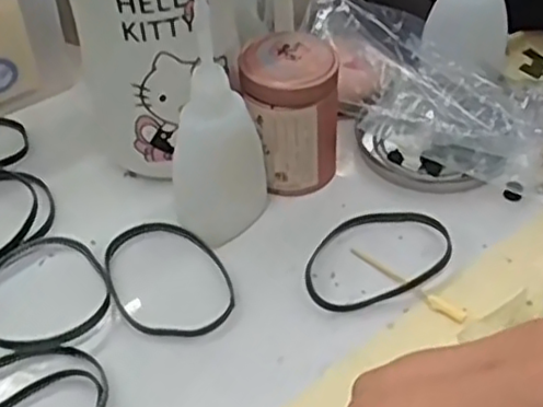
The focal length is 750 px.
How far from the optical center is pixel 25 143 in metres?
0.399

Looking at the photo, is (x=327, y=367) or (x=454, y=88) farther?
(x=454, y=88)

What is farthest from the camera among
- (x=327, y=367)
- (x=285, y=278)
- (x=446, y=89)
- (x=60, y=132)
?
(x=60, y=132)

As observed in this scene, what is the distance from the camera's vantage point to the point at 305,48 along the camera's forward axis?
0.339m

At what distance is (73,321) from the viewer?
0.307 metres

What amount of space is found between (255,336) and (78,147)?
6.09 inches

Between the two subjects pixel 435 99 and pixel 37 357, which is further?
pixel 435 99

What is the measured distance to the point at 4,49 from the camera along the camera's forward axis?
1.332 ft

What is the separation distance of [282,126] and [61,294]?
12.0 cm

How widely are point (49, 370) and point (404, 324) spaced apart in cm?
14.1

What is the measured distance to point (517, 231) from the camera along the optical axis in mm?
335

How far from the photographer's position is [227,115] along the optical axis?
1.032ft

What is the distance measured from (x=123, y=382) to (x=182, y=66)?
134mm

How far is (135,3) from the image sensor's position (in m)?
0.303

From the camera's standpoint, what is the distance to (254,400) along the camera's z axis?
0.283m

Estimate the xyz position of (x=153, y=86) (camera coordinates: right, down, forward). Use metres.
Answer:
(-0.052, -0.051, 0.331)

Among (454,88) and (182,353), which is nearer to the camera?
(182,353)

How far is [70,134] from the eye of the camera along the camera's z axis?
0.401 meters

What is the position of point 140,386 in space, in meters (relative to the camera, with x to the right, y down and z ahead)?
(-0.050, 0.070, 0.288)

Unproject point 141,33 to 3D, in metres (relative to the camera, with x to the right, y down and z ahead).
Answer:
(-0.054, -0.071, 0.314)

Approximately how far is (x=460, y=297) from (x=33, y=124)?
24.3cm

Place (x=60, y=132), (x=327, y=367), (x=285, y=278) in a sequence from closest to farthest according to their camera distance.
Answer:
(x=327, y=367) → (x=285, y=278) → (x=60, y=132)

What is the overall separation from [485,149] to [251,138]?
0.373ft
